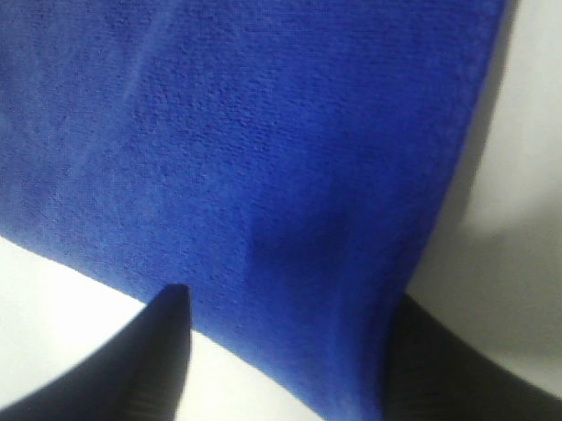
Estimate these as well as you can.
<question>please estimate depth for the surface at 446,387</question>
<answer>0.084 m.</answer>
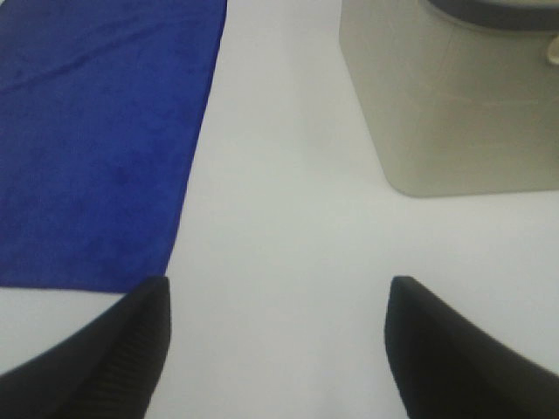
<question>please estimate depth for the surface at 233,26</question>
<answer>0.594 m.</answer>
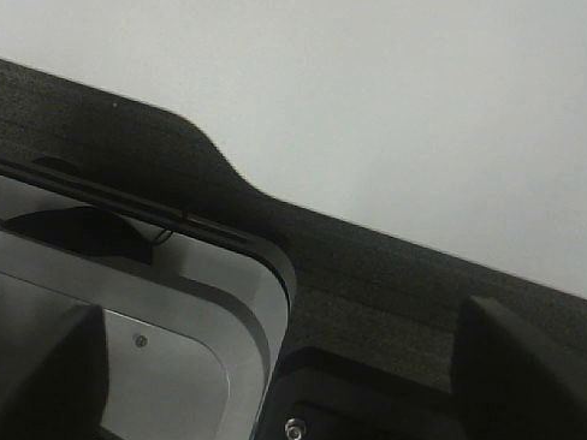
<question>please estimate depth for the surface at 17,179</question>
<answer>0.746 m.</answer>
